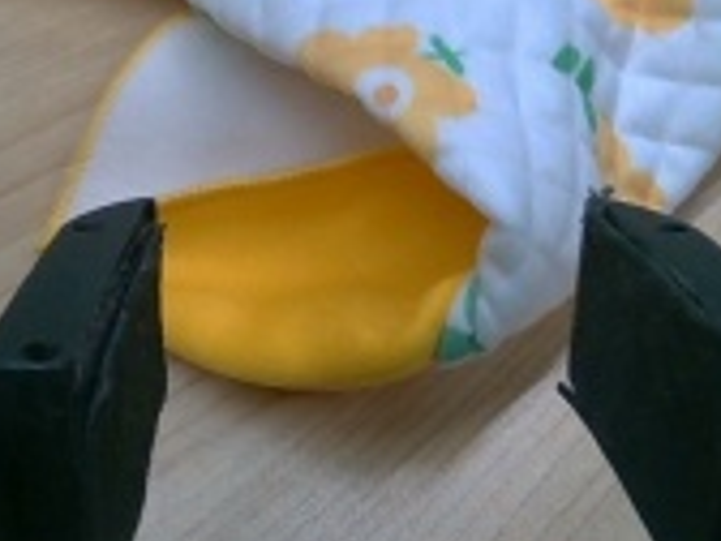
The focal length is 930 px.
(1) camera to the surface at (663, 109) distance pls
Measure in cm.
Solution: Depth: 17.0 centimetres.
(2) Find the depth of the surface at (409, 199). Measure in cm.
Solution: It's roughly 15.9 centimetres from the lens.
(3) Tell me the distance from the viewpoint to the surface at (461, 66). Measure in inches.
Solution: It's roughly 5.6 inches from the lens.
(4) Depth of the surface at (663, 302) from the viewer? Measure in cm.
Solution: Roughly 8.6 centimetres.
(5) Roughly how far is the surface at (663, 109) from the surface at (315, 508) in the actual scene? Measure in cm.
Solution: They're about 9.3 centimetres apart.
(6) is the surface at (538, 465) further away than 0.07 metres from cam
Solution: yes
